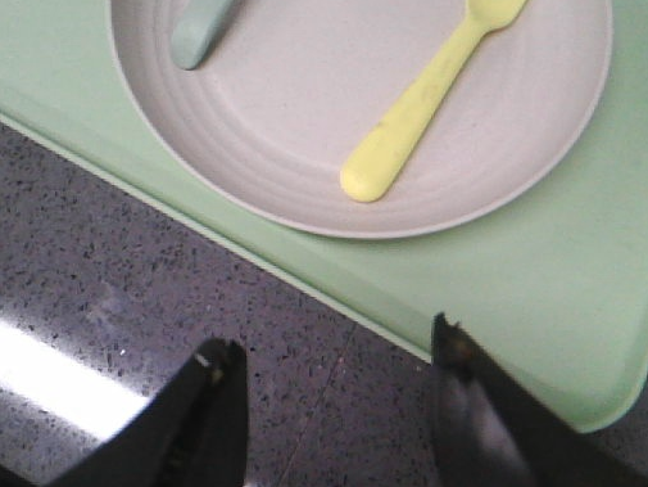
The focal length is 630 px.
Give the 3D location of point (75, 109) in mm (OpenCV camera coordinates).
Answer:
(-115, -62, 291)

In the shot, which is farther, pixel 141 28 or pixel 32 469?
pixel 141 28

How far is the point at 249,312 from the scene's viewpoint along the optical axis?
27.6 centimetres

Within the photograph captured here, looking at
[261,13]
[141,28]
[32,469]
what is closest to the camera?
[32,469]

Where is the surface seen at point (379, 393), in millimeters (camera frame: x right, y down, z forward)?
(23, 63, 270)

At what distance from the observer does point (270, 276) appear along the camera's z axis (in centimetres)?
27.9

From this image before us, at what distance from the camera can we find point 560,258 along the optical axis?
28.5cm

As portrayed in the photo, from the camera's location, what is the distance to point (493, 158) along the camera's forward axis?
287mm

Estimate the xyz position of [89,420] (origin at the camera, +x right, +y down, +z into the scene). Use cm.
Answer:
(-9.5, 7.2, 26.3)

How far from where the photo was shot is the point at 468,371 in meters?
0.096

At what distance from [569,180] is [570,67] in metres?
0.052

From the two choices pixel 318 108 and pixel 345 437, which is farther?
pixel 318 108

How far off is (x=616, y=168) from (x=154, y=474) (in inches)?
10.98

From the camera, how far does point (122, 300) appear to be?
0.274 meters

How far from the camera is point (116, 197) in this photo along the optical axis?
284 mm

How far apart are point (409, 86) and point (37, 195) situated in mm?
176

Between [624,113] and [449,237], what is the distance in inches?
4.23

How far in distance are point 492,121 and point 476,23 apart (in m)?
0.050

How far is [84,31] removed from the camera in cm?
30.0

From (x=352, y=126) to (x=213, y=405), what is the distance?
0.716ft

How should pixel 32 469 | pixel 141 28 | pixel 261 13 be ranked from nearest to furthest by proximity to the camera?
pixel 32 469, pixel 141 28, pixel 261 13

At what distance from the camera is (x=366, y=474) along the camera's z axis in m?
0.263

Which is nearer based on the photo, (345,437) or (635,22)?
(345,437)
